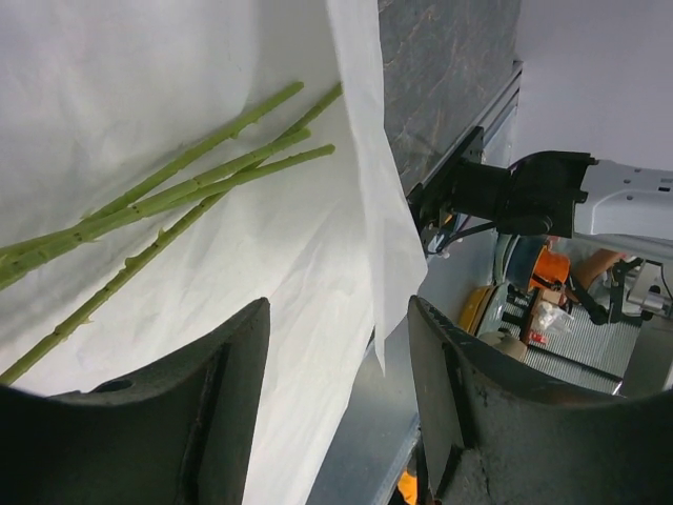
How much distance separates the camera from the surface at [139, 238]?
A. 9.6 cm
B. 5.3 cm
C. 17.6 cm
C. 17.6 cm
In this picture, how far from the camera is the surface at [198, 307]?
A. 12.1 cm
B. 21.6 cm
B. 21.6 cm
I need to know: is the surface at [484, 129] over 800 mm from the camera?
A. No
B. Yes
A. No
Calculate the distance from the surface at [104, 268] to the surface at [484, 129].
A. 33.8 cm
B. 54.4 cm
B. 54.4 cm
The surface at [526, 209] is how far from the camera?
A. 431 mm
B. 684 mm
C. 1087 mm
A. 431 mm
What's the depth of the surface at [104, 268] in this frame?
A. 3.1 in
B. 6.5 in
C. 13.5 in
B. 6.5 in
